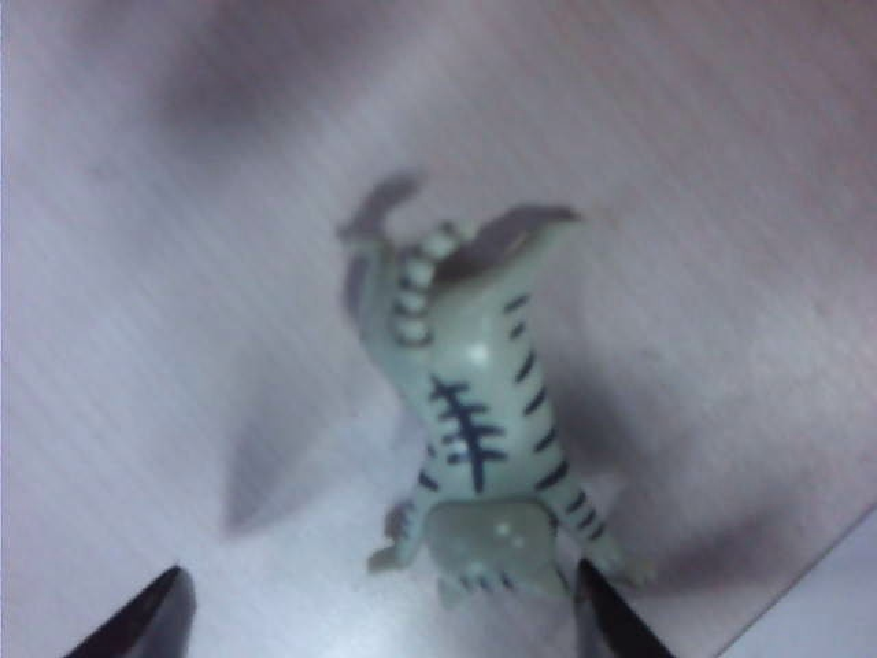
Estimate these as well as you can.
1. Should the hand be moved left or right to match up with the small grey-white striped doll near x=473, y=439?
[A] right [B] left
[A] right
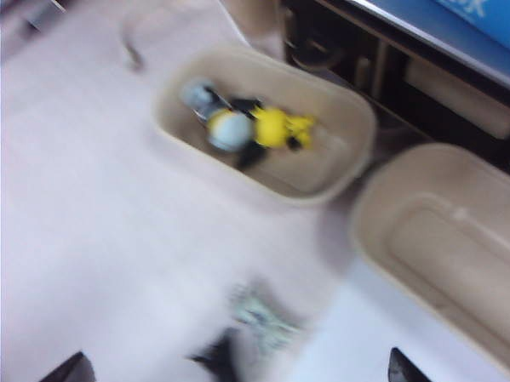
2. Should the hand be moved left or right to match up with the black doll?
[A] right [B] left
[B] left
